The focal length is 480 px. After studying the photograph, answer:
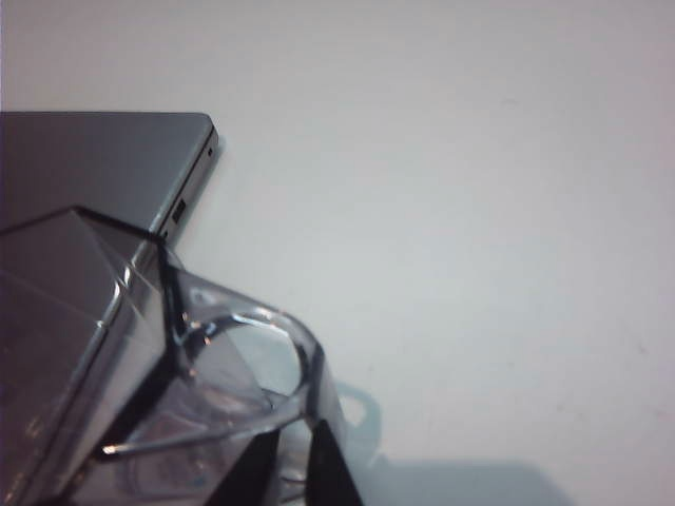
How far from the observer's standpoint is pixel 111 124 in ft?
0.962

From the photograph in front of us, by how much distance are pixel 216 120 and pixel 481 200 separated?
0.178 m

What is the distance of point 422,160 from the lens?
0.852ft

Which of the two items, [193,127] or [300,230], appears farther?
[193,127]

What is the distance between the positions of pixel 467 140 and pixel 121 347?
20.2 centimetres

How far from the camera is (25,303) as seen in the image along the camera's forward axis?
219mm

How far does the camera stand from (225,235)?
0.828ft

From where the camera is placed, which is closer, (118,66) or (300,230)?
(300,230)

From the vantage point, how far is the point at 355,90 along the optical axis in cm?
30.5

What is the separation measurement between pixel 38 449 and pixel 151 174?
14.0 cm

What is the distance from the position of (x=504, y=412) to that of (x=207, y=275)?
14.9 centimetres

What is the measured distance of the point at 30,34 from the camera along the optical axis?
44.0 centimetres

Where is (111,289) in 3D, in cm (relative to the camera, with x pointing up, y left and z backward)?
(-1.7, 10.5, -21.8)

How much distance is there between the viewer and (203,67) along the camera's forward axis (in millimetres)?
352

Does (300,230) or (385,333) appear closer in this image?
(385,333)

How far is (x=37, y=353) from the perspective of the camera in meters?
0.203

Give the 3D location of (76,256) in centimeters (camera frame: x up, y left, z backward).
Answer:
(-0.2, 12.8, -23.1)

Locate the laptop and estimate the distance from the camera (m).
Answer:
(107, 158), 0.274 m

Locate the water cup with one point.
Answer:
[159,359]
